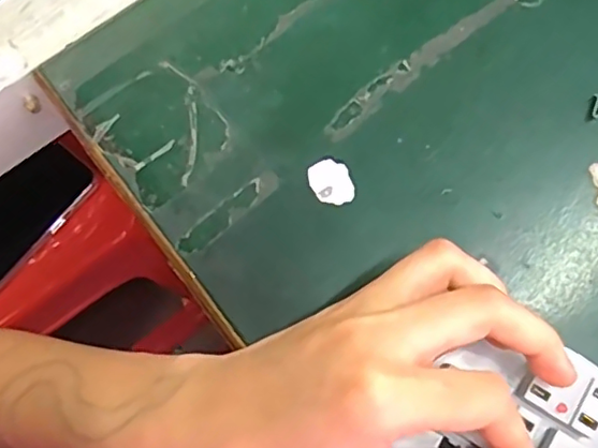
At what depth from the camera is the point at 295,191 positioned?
0.274 meters

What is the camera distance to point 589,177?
27.1 cm

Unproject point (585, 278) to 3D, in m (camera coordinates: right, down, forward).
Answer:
(0.122, 0.023, 0.263)

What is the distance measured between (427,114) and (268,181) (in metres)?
0.077

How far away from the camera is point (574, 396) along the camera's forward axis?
23.1cm

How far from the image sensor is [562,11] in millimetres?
289

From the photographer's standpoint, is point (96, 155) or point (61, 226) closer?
point (96, 155)

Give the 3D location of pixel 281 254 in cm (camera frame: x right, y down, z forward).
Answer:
(-0.7, 1.3, 26.9)

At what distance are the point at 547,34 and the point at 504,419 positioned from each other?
0.598 feet

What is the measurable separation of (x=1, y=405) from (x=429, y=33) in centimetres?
24.6

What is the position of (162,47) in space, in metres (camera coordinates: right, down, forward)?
(-0.061, -0.079, 0.287)

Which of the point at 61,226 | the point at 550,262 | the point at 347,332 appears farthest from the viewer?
the point at 61,226

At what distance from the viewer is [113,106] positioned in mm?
281

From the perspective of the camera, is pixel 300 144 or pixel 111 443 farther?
pixel 300 144

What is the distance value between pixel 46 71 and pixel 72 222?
0.305m

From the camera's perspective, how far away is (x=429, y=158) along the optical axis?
0.904 feet

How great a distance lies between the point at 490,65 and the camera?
0.284m

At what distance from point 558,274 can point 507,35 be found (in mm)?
113

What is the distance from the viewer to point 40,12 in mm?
293

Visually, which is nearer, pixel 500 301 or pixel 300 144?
pixel 500 301

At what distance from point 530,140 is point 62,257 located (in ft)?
1.415

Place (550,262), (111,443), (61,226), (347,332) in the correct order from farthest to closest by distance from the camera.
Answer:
(61,226) → (550,262) → (111,443) → (347,332)

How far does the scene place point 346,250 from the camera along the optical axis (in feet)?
0.887
